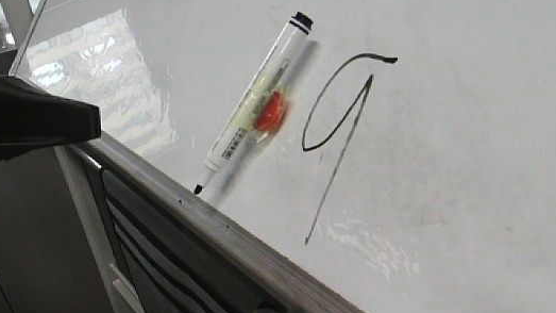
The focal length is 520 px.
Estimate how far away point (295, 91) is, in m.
0.351
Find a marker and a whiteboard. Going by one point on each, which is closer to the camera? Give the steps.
Marker: pixel (260, 99), depth ≈ 35.0 cm
Whiteboard: pixel (464, 229), depth ≈ 24.6 cm
Compare the depths: 24.6 < 35.0
Closer to the camera: whiteboard
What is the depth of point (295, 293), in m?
0.297
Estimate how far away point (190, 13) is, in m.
0.472
